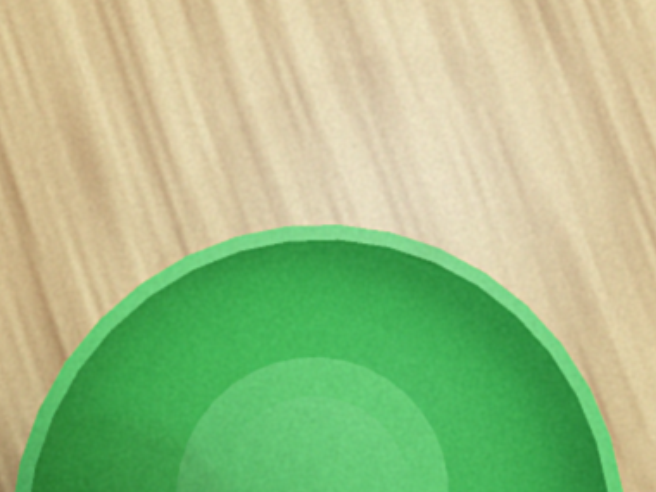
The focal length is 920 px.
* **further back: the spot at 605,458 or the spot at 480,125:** spot at 480,125
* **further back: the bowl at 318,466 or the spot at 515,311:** bowl at 318,466
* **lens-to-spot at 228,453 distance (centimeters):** 21.7
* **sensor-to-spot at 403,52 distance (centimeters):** 23.3
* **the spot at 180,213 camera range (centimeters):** 22.5
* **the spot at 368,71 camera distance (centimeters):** 23.2
